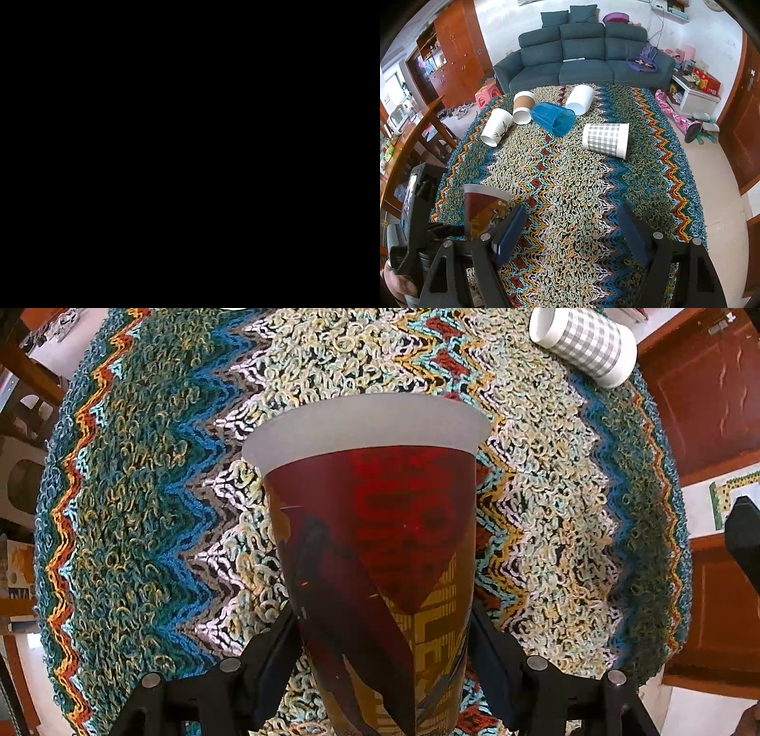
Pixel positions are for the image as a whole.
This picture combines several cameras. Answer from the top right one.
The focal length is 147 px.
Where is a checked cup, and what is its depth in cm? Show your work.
Position in the image: (605, 139)
Endpoints: (604, 154), (605, 123)
Span in the image = sqrt((605 - 604)**2 + (154 - 123)**2) = 31 px
Physical span ~ 5.7 cm
Distance from the camera = focal length * physical span / span in the image = 147 * 5.7 / 31 = 27.0 cm
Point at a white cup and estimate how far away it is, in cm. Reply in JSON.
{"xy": [579, 100], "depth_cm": 33.9}
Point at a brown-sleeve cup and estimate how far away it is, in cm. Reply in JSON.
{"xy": [523, 106], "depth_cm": 34.1}
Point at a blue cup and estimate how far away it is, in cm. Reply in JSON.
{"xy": [553, 117], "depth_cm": 29.2}
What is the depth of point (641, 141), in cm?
30.3
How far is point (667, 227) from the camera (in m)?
0.197
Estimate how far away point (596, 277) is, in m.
0.168
